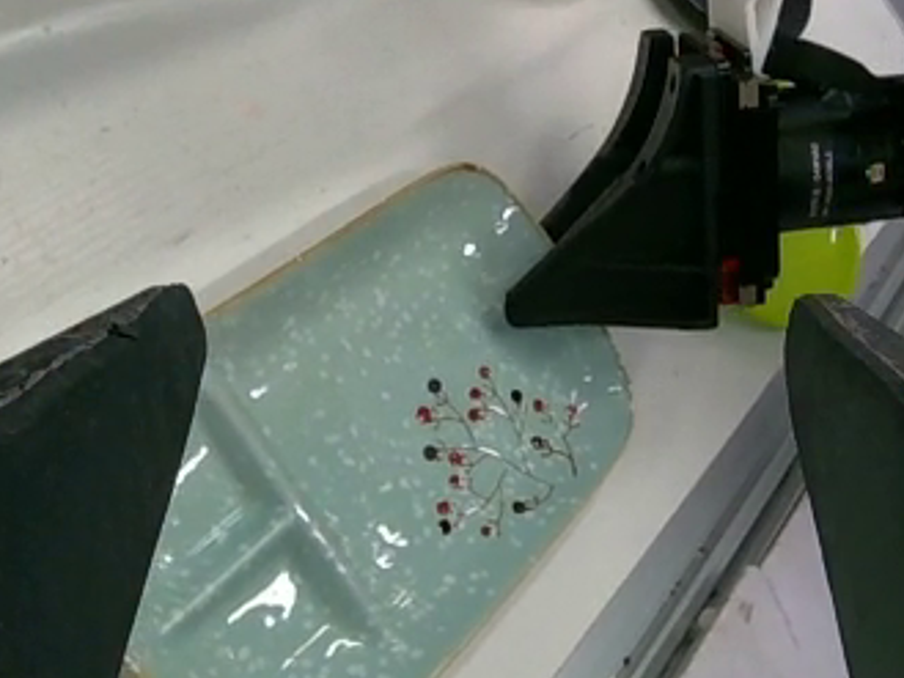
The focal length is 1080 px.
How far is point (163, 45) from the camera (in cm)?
38.4
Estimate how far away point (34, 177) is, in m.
0.339
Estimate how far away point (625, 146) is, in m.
0.432
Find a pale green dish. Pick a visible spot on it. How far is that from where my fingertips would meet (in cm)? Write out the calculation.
Where the fingertips would meet: at (487, 315), depth ≈ 14.9 cm
Pale green dish: at (361, 506), depth ≈ 36.7 cm
Forward = object depth − fingertip depth = 36.7 − 14.9 = 21.8 cm
Right of the fingertips ≈ -5.1 cm
Down from the fingertips ≈ 9.0 cm
Distance = √(forward² + right² + down²) = √(21.8² + (-5.1)² + 9.0²) = 24.1 cm
